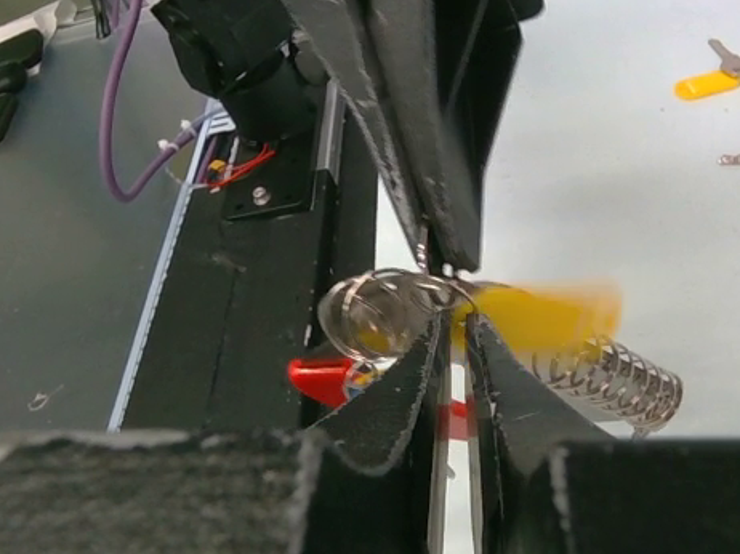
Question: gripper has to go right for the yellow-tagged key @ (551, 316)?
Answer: yes

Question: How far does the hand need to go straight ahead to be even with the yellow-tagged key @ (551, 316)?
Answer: 1.3 centimetres

